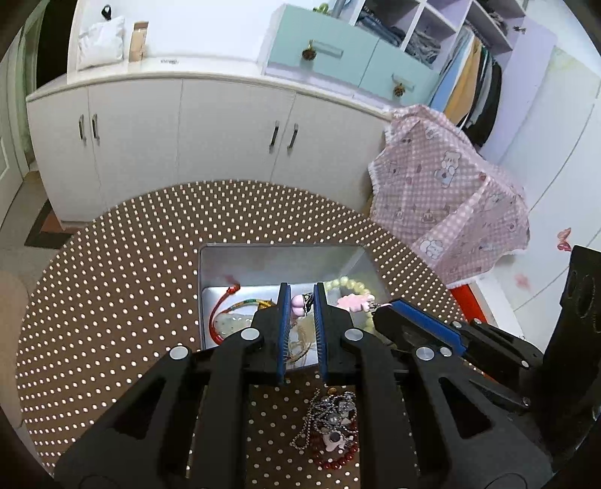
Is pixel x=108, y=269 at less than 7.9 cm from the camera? no
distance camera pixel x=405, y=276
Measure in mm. ~290 mm
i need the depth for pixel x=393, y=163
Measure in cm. ~88.3 cm
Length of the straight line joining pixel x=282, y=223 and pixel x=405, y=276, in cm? ~17.9 cm
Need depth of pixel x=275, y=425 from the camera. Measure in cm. ~13.4 cm
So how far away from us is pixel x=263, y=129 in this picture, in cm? ~73.2 cm
